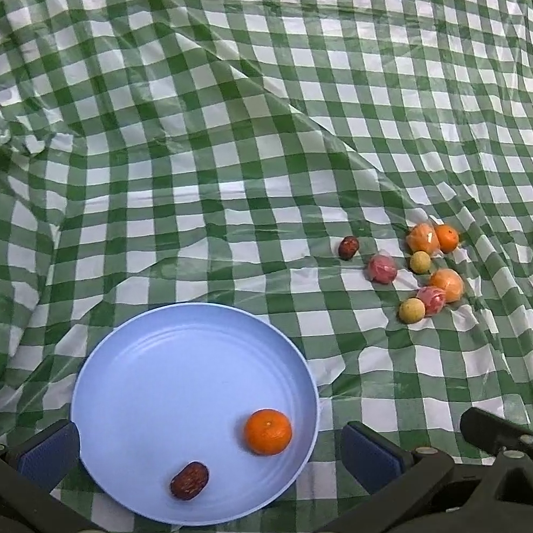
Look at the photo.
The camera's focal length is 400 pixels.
Which vertical rule-of-thirds line is the dark red date located at (348, 247) nearer to: right or left? Answer: right
If this scene were split into depth-ordered layers for compositing, would the layer for the wrinkled date located at (192, 479) sit above the layer for the dark red date located at (348, 247)? Answer: yes
